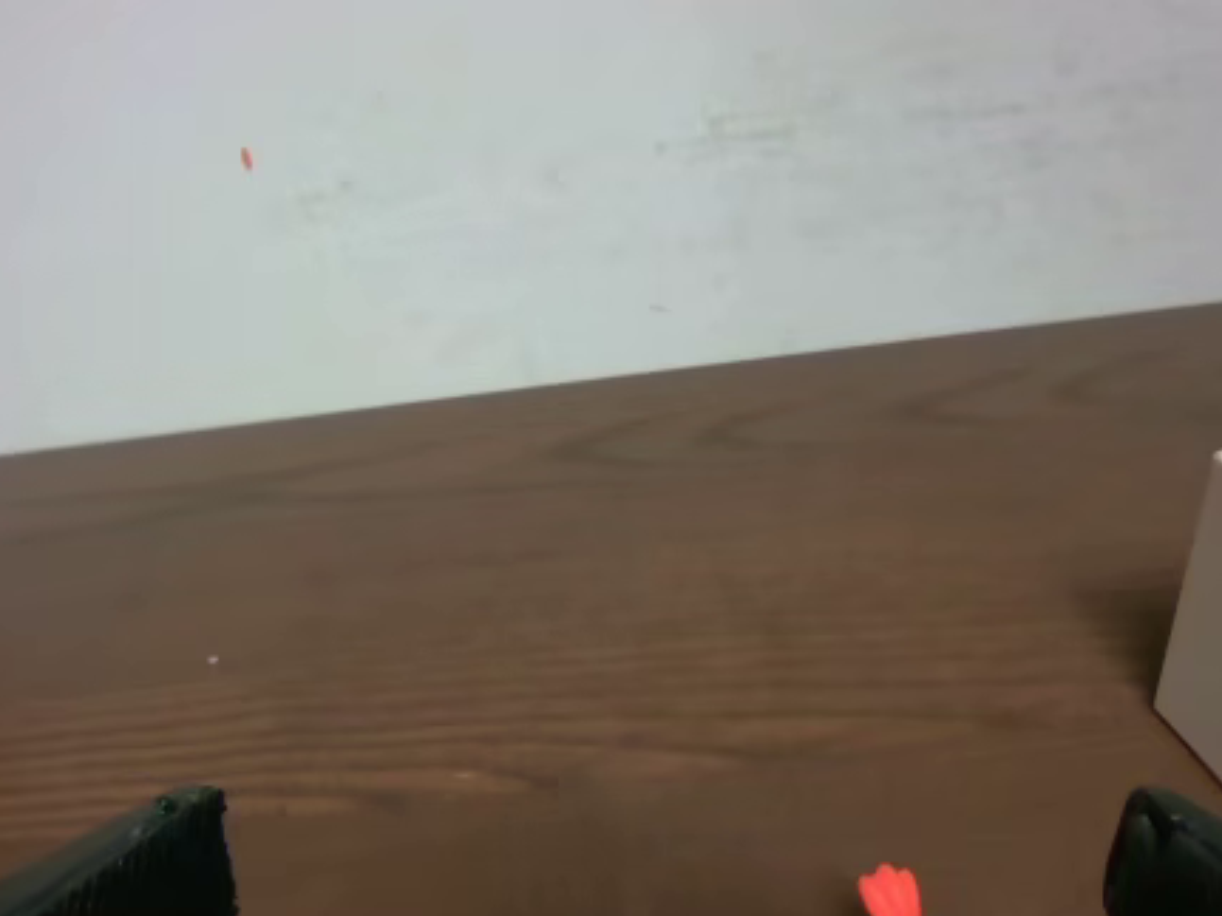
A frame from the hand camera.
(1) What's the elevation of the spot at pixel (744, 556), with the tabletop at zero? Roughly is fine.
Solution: about 0 inches
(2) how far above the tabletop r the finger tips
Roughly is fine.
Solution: about 7 inches
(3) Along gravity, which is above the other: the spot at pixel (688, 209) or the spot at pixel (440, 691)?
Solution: the spot at pixel (688, 209)
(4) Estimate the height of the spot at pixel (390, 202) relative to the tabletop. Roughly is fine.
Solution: about 5 inches
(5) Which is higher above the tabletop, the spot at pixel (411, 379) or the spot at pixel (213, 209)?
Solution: the spot at pixel (213, 209)
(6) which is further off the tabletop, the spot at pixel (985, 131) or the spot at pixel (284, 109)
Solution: the spot at pixel (284, 109)
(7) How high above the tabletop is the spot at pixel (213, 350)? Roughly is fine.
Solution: about 2 inches
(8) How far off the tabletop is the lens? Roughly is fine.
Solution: about 10 inches
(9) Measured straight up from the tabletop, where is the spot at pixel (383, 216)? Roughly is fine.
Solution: about 5 inches
